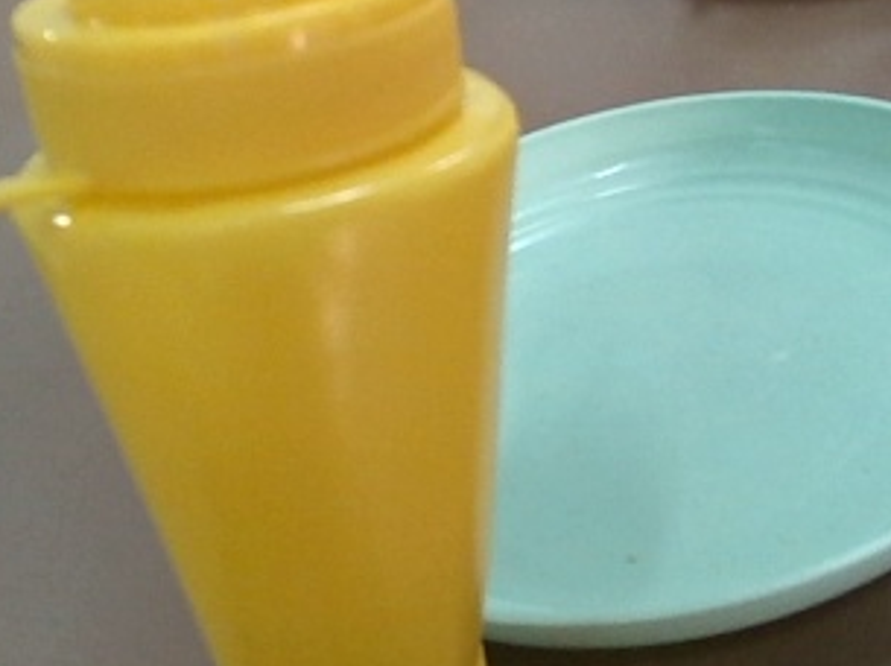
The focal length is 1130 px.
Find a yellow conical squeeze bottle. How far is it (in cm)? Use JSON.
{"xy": [276, 255], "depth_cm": 7.6}
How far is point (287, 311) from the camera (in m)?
0.078
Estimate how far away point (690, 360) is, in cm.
27.6
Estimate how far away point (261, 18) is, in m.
0.077
